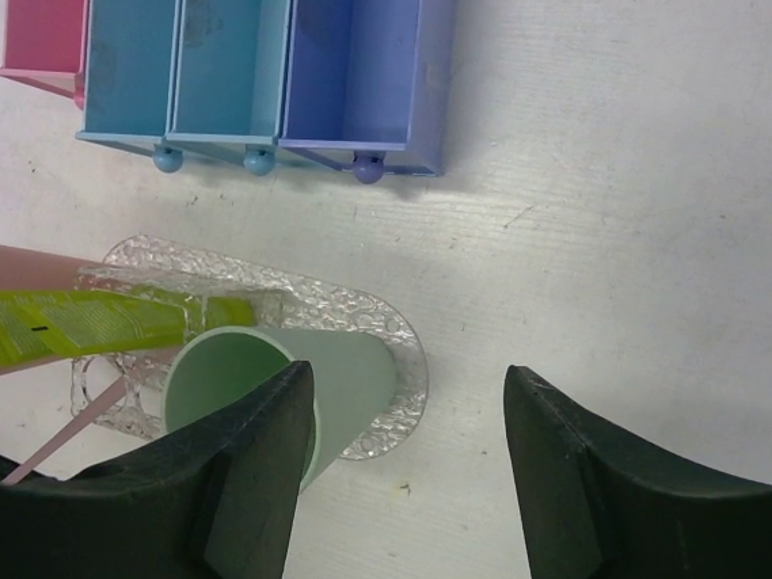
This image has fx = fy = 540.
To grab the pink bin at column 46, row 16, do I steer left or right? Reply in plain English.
From the hand's current position, the pink bin at column 46, row 16 is to the left.
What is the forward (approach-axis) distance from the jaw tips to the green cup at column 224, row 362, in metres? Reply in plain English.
Depth-wise, along the approach, the green cup at column 224, row 362 lies in front of the fingers by 0.075 metres.
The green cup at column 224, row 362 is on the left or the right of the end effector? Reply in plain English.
For alignment with the green cup at column 224, row 362, the direction of travel is left.
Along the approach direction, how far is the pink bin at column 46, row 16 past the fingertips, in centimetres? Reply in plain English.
For the fingertips to be even with the pink bin at column 46, row 16, the arm must advance 31.4 centimetres.
